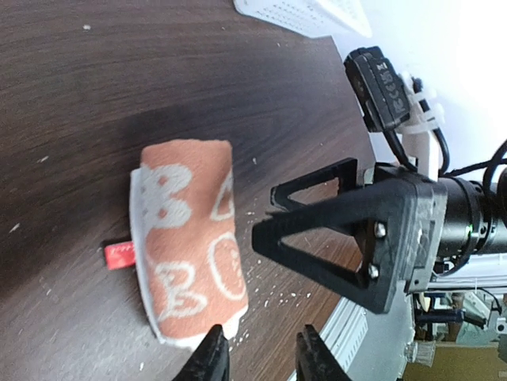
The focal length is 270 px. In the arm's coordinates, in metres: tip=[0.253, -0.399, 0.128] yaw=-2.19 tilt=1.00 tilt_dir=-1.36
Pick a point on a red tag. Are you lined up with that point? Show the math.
Red tag: at (120, 255)
Going straight down, the gripper lands at: (165, 306)
Offset right in the picture ≈ -0.022 m
Offset up in the picture ≈ 0.030 m
Picture right, in the arm's axes = (cos(yaw), sin(yaw)) = (cos(-2.19), sin(-2.19)) = (-0.580, -0.814)
Picture up, in the arm's axes = (-sin(yaw), cos(yaw)) = (0.814, -0.580)
Move = offset right × picture right + offset up × picture up = -0.022 × (-0.580, -0.814) + 0.030 × (0.814, -0.580) = (0.037, 0.001) m
Target = tip + move = (0.253, -0.399) + (0.037, 0.001) = (0.290, -0.398) m
Distance to move = √(0.037² + 0.001²) = 0.037 m
Lined up (within 0.02 m)? 0.037 ≥ 0.02, so no
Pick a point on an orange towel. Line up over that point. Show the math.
Orange towel: at (194, 275)
Going straight down, the gripper lands at: (165, 306)
Offset right in the picture ≈ 0.013 m
Offset up in the picture ≈ 0.020 m
Picture right, in the arm's axes = (cos(yaw), sin(yaw)) = (cos(-2.19), sin(-2.19)) = (-0.580, -0.814)
Picture up, in the arm's axes = (-sin(yaw), cos(yaw)) = (0.814, -0.580)
Move = offset right × picture right + offset up × picture up = 0.013 × (-0.580, -0.814) + 0.020 × (0.814, -0.580) = (0.009, -0.022) m
Target = tip + move = (0.253, -0.399) + (0.009, -0.022) = (0.262, -0.421) m
Distance to move = √(0.009² + (-0.022)²) = 0.024 m
Lined up to begin with (within 0.02 m)? 0.024 ≥ 0.02, so no
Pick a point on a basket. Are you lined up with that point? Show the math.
Basket: at (314, 19)
Going straight down, the gripper lands at: (165, 306)
Offset right in the picture ≈ 0.151 m
Offset up in the picture ≈ 0.347 m
Picture right, in the arm's axes = (cos(yaw), sin(yaw)) = (cos(-2.19), sin(-2.19)) = (-0.580, -0.814)
Picture up, in the arm's axes = (-sin(yaw), cos(yaw)) = (0.814, -0.580)
Move = offset right × picture right + offset up × picture up = 0.151 × (-0.580, -0.814) + 0.347 × (0.814, -0.580) = (0.195, -0.324) m
Target = tip + move = (0.253, -0.399) + (0.195, -0.324) = (0.448, -0.723) m
Distance to move = √(0.195² + (-0.324)²) = 0.378 m
Lined up (within 0.02 m)? 0.378 ≥ 0.02, so no
